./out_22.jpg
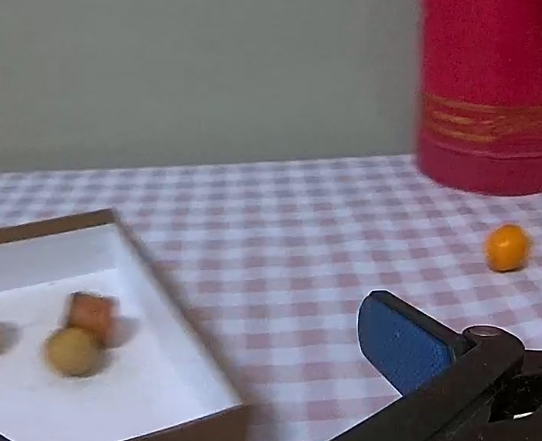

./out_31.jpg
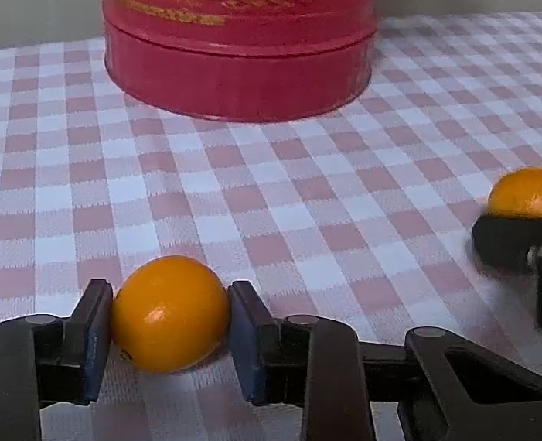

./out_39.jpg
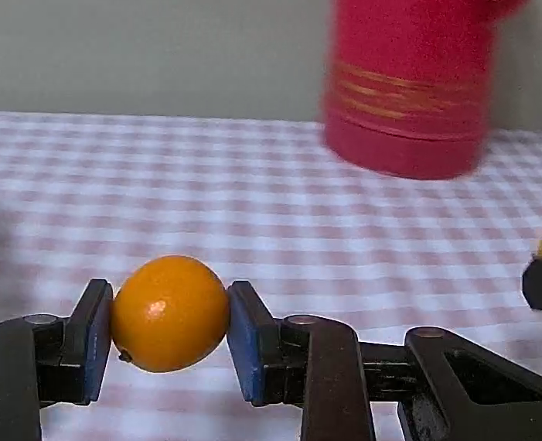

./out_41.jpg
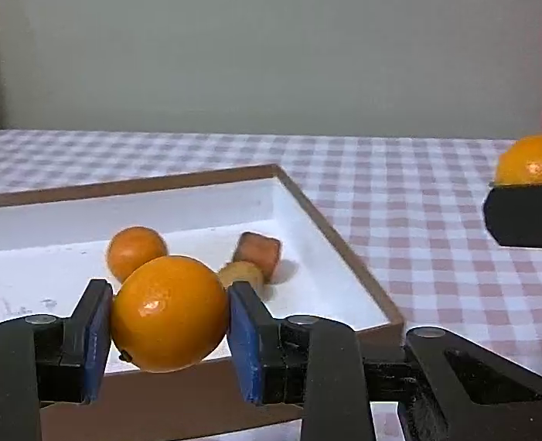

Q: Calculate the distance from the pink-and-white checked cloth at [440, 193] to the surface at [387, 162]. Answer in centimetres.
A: 8.4
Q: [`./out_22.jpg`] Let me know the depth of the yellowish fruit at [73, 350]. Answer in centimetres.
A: 28.1
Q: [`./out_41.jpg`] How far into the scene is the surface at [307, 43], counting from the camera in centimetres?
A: 63.1
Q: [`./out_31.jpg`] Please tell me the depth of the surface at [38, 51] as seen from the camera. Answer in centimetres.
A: 31.7
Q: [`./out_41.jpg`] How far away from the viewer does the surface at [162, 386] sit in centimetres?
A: 23.1
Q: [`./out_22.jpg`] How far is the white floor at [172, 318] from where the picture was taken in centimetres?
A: 28.7
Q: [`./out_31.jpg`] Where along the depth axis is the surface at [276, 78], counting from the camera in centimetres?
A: 26.2
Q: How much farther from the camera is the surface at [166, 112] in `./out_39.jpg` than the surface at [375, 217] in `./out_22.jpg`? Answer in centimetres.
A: 11.3
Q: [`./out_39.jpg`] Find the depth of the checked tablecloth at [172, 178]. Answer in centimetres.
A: 42.9
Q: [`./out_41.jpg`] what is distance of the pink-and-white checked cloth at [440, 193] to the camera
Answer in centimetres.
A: 48.5
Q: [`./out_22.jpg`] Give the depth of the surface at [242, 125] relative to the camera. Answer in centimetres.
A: 61.1
